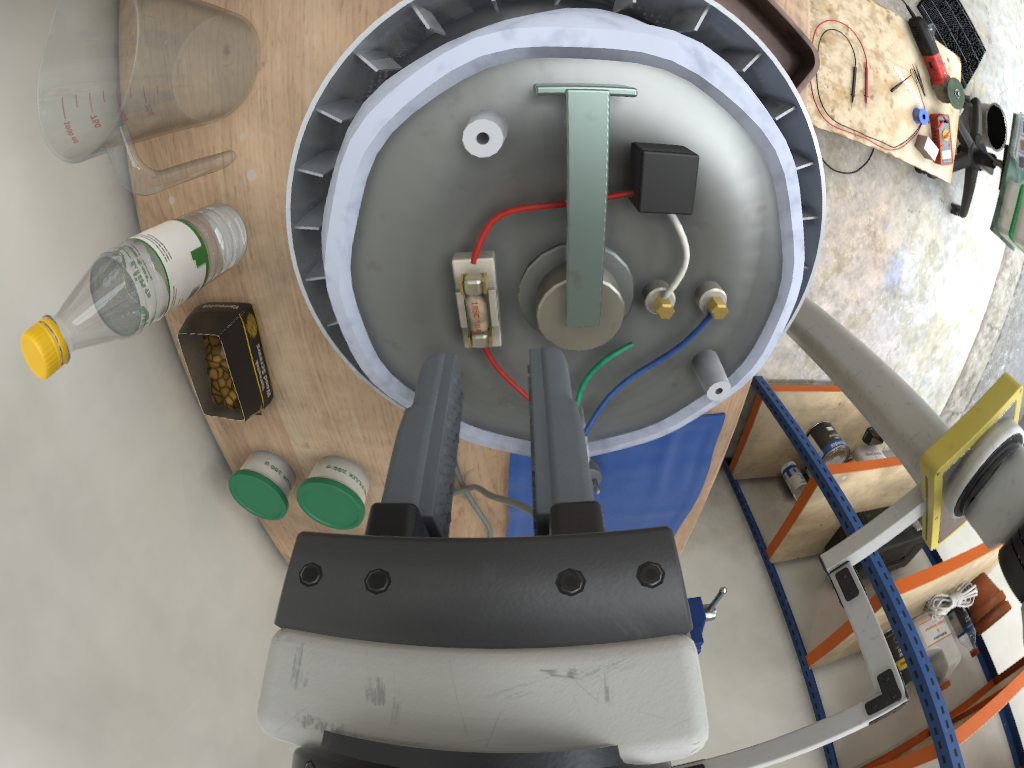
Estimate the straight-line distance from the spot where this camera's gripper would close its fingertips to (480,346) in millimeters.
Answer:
43

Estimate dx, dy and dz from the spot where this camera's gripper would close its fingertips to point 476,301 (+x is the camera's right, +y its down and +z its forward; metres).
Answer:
(-0.008, -0.027, 0.027)

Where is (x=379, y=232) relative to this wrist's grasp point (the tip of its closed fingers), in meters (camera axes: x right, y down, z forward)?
(-0.046, -0.054, 0.021)

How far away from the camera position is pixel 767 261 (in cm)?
15.4

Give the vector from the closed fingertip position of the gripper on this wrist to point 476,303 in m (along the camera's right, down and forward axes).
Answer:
(-0.008, -0.026, 0.027)

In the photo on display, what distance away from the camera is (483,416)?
22.0 cm

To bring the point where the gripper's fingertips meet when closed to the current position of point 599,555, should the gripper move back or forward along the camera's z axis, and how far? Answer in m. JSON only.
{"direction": "back", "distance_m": 0.066}

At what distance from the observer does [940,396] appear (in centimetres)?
142.8

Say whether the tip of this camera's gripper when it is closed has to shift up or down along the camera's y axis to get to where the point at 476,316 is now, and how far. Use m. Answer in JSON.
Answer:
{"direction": "up", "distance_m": 0.022}

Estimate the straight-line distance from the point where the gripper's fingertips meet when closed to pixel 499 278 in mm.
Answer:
53

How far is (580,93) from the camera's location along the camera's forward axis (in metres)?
0.100

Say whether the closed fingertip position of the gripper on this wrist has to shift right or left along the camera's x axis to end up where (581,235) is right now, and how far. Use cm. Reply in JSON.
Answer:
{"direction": "right", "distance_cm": 2.8}

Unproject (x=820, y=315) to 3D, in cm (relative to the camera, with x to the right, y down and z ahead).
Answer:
(62.5, -13.9, 69.8)

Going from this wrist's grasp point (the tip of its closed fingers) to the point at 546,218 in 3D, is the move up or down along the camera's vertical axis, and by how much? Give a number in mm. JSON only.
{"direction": "up", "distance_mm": 57}

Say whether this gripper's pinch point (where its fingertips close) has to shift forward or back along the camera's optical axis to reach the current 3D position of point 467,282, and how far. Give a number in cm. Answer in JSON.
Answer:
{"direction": "forward", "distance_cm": 2.1}

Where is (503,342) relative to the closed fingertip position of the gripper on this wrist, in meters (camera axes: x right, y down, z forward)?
(0.001, -0.014, 0.059)

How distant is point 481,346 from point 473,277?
1.20 inches

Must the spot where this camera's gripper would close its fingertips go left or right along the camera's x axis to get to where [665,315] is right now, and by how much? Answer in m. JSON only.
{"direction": "right", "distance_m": 0.065}
